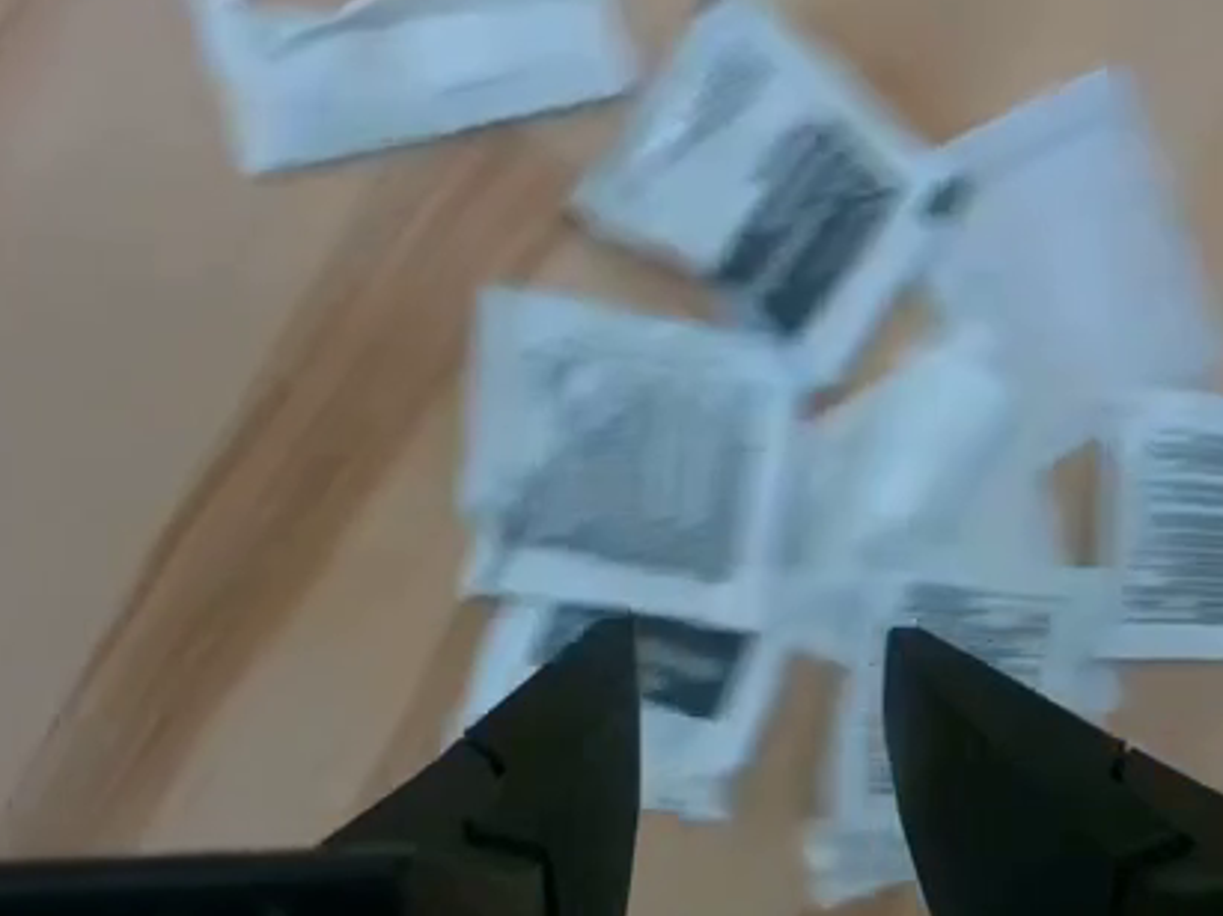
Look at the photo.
(1) Going sideways from the right border of the picture to the little white strip packet at pixel [1203, 447], would the path cross the white printed packet at pixel [769, 179]'s horizontal position?
Solution: No
(2) Which direction, left or right as seen in the image, should the little white strip packet at pixel [1203, 447] be nudged to get it closer to the white printed packet at pixel [769, 179]?
Solution: Left
(3) Drag the narrow white strip packet at pixel [1066, 278] horizontally toward the nearest side edge of the frame. Which of its sides is at the front, right or left?
Solution: Right
